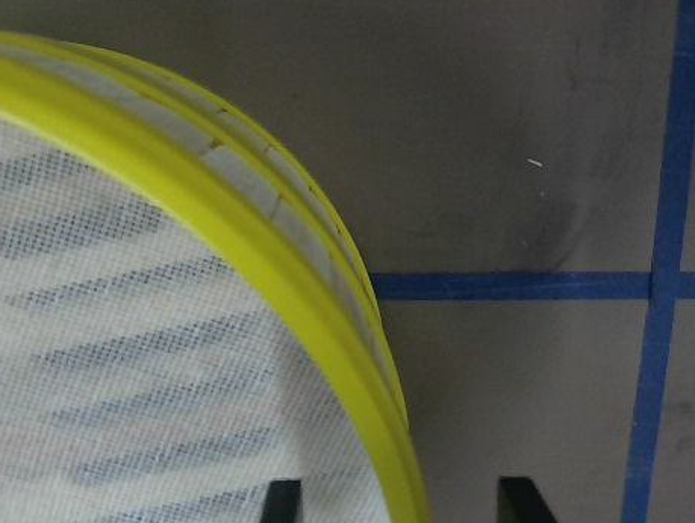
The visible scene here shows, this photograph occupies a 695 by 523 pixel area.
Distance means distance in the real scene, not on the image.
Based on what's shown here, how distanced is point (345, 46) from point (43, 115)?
131 mm

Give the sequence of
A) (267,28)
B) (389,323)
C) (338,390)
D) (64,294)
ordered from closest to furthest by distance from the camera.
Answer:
1. (338,390)
2. (64,294)
3. (267,28)
4. (389,323)

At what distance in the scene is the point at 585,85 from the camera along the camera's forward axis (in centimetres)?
22.2

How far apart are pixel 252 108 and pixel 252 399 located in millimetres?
106

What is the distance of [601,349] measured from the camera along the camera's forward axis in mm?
246

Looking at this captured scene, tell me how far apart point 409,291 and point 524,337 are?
0.144 feet

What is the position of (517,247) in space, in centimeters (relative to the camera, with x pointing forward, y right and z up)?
(23.6, 5.7, 0.5)

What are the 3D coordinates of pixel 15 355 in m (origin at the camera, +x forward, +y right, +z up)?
(0.152, -0.072, -0.020)

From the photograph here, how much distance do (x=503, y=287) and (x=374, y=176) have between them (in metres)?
0.059

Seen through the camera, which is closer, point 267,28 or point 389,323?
point 267,28

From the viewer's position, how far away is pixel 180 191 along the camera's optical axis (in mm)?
106

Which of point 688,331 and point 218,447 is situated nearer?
point 218,447

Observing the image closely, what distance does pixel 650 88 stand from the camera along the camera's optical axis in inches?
8.76

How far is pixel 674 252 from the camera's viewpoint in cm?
23.7

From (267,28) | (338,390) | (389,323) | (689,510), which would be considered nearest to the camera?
(338,390)

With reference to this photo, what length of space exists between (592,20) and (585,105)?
0.085 ft

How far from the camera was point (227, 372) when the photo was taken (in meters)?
0.152

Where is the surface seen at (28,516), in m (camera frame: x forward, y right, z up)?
(0.163, -0.074, -0.059)

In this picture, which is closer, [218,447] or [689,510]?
[218,447]

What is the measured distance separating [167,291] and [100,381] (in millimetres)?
27

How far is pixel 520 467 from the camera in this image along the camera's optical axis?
0.258 m

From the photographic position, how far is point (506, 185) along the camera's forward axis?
0.756 ft

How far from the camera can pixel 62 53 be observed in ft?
0.477
